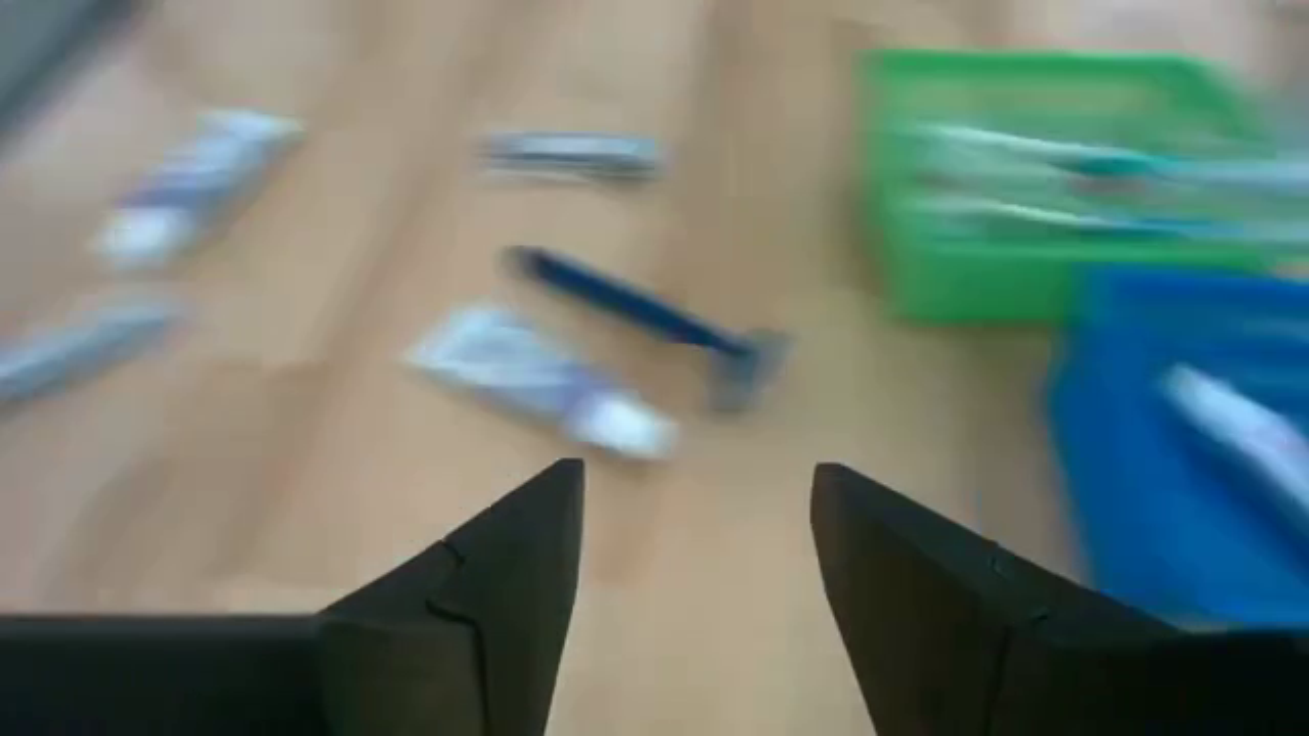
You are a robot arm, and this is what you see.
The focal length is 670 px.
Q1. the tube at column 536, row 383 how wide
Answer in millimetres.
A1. 28

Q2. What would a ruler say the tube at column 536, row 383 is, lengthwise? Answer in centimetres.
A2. 10.4

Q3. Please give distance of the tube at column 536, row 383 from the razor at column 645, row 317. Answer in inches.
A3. 2.0

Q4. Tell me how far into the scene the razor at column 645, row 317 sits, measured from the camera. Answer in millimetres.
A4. 255

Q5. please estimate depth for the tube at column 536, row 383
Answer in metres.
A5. 0.235

